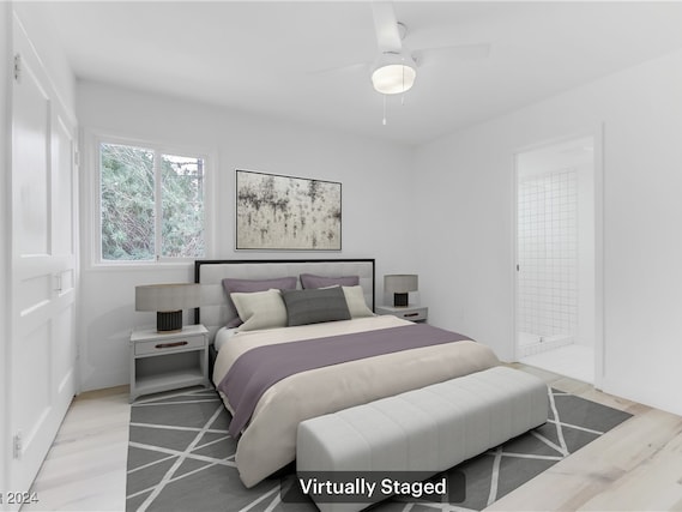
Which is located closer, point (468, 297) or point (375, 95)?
point (375, 95)

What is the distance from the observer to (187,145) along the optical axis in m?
3.57

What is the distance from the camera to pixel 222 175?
147 inches

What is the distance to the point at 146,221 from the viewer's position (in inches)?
136

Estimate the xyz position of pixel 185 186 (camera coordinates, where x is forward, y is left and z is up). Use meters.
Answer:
(3.62, 1.54, 0.69)

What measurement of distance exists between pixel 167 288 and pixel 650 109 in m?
4.06

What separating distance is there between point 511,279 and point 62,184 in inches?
157

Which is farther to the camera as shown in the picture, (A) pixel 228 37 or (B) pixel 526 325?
(B) pixel 526 325

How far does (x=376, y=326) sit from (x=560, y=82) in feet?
8.72

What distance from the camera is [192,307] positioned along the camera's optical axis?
10.3 ft

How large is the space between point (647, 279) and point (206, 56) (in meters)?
3.78

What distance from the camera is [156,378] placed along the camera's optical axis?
10.5 ft

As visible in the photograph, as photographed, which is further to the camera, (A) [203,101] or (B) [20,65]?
(A) [203,101]

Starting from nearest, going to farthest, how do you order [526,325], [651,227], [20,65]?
[20,65] < [651,227] < [526,325]

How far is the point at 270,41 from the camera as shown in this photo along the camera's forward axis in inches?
98.9

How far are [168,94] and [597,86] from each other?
3816mm

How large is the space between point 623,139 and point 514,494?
9.19 feet

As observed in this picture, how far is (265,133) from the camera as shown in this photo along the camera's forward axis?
13.0 ft

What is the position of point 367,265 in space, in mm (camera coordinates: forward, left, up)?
(4460, -331, -121)

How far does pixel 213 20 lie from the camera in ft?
7.59

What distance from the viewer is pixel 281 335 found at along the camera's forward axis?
2.90 metres

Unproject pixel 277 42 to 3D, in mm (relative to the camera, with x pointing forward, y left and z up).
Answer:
(2522, 440, 1486)

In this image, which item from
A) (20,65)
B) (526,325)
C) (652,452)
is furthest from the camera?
(526,325)
